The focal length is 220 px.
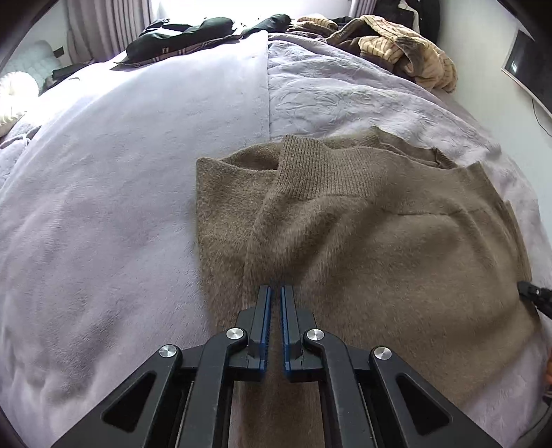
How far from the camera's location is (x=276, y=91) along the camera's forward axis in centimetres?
27.4

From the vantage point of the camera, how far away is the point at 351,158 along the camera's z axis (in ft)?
0.589

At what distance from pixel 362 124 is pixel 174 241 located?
0.826 ft

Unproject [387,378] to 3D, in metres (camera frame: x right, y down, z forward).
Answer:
(0.036, 0.049, 0.048)

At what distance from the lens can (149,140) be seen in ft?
0.630

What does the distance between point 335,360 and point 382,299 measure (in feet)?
0.259

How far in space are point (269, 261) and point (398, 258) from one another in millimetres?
94

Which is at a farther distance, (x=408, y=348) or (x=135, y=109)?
(x=135, y=109)

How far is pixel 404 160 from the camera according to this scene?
19.6cm

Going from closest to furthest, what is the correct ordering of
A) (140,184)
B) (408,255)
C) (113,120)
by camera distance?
(408,255), (140,184), (113,120)

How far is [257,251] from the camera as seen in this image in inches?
4.94

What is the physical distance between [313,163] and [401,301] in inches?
4.85

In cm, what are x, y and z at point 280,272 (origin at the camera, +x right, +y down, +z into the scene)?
(0.2, 2.8, 12.3)

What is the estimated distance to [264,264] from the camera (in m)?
0.123

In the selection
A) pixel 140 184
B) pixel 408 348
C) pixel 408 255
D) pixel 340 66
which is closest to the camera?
pixel 408 348

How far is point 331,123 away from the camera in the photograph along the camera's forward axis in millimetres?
236

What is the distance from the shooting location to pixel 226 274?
12.0 cm

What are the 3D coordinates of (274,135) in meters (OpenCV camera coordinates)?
(-0.002, -0.096, 0.220)

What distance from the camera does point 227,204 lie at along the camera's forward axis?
15.0 centimetres

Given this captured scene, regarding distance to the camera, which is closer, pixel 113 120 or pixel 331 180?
pixel 331 180

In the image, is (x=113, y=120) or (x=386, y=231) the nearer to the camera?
(x=386, y=231)

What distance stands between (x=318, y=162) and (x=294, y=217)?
6.0cm

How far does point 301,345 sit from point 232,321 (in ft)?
0.165
